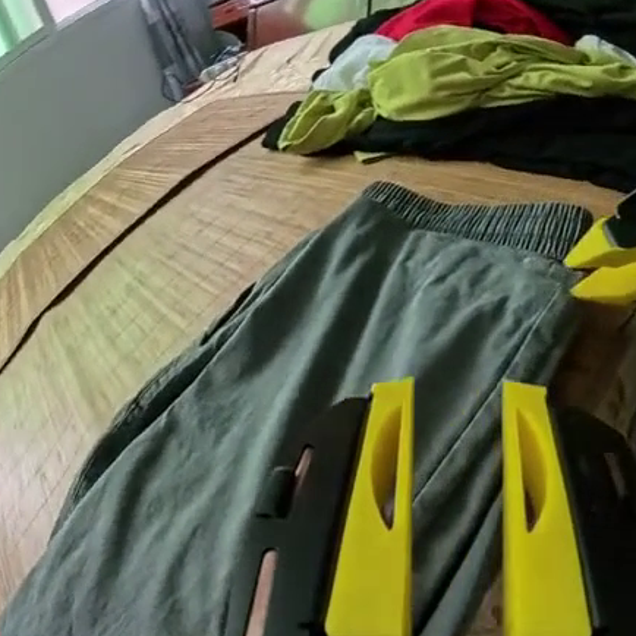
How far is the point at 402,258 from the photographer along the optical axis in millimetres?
360

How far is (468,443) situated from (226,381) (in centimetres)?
21.7

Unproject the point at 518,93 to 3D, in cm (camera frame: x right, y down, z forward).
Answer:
(24.6, -32.2, 48.6)

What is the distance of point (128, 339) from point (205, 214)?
10.31 inches

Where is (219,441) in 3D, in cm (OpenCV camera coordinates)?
(-8.5, 9.7, 33.4)

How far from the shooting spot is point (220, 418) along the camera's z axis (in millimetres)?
345

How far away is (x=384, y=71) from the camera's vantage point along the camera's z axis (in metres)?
0.583

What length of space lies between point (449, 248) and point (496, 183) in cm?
20.0

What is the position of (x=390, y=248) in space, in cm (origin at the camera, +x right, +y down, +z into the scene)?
(6.3, -6.3, 37.1)

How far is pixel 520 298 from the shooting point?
27.2cm

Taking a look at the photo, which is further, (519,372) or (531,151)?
(531,151)

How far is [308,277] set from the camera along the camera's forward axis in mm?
386

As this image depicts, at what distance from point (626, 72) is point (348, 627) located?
0.658 meters

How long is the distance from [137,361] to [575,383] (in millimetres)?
490

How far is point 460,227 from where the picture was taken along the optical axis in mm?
369

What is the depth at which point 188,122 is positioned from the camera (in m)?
1.374

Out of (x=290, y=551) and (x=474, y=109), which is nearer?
(x=290, y=551)

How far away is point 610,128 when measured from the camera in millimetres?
424

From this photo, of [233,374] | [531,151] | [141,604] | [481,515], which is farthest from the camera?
[531,151]

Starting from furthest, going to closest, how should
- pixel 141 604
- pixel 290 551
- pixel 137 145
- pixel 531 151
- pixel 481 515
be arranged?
pixel 137 145 > pixel 531 151 > pixel 141 604 > pixel 481 515 > pixel 290 551

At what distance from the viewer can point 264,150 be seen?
839 mm

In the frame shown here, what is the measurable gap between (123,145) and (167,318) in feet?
4.620

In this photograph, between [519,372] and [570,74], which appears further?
[570,74]
